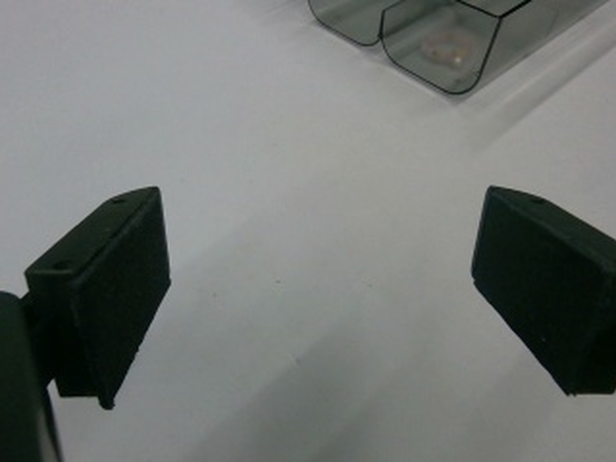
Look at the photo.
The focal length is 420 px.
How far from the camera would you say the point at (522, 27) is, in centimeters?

Looks like 19.5cm.

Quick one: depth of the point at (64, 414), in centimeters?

Somewhere near 12.6cm.

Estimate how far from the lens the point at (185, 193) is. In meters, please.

Looks like 0.180m.

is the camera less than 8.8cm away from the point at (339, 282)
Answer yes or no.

No

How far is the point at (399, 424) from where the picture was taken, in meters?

It's roughly 0.123m from the lens.

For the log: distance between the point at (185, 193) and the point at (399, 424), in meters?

Approximately 0.123m.

